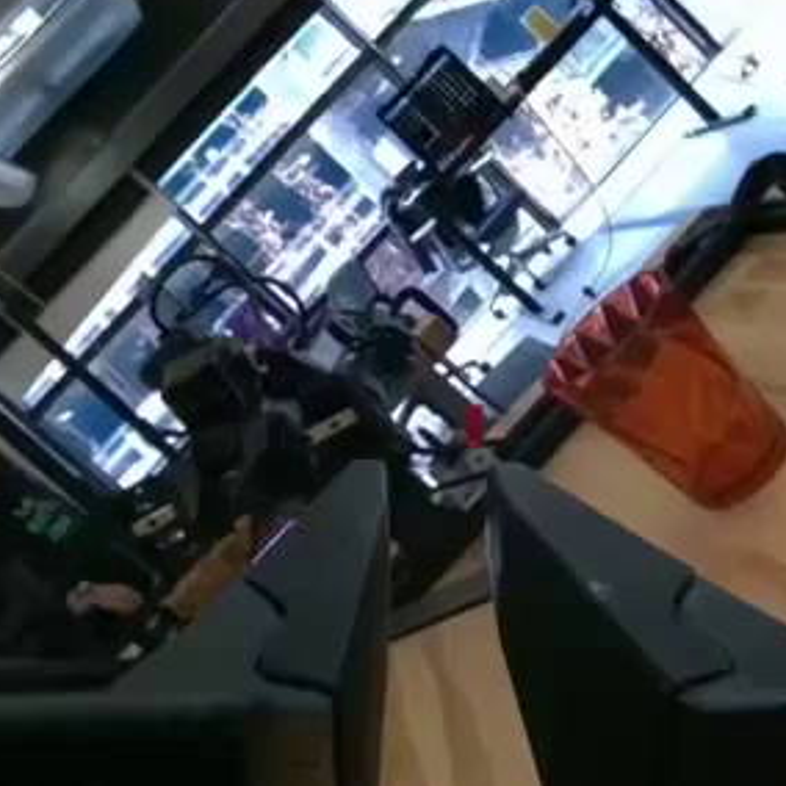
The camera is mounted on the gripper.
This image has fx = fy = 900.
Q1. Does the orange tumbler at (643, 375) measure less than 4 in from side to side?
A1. Yep.

